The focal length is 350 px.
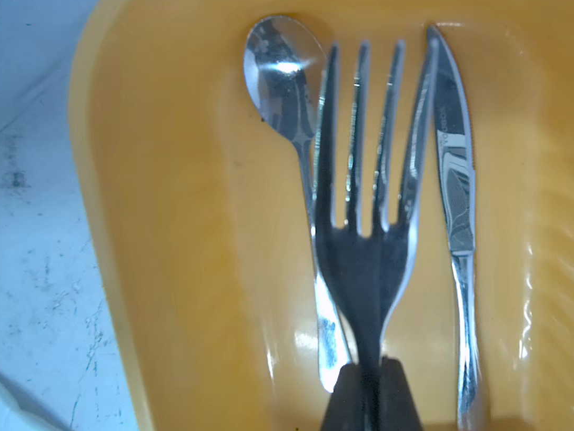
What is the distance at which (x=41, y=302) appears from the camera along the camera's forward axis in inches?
8.63

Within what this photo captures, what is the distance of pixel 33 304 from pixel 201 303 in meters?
0.11

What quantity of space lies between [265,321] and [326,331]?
0.101ft

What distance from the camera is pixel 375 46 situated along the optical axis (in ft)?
0.45

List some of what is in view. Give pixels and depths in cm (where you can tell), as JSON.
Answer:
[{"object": "fork", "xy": [362, 254]}, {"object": "yellow tub", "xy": [129, 199], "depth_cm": 12.2}]

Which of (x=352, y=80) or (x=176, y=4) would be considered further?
(x=352, y=80)

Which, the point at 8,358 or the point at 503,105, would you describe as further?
the point at 8,358

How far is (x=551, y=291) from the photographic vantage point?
0.14 m

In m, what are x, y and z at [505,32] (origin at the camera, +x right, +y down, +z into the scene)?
(0.087, -0.068, 0.121)

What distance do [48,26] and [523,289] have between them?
0.24 metres

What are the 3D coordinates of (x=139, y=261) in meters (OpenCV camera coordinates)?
(-0.044, 0.013, 0.126)

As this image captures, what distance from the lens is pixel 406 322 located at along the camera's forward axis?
0.557 feet

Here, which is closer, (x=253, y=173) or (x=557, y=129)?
(x=557, y=129)

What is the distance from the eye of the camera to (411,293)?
16.5cm

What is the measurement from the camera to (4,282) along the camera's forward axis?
0.724ft

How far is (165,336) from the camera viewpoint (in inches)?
5.42

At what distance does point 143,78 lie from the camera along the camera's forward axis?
0.12 m

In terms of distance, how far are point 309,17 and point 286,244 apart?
0.09 metres
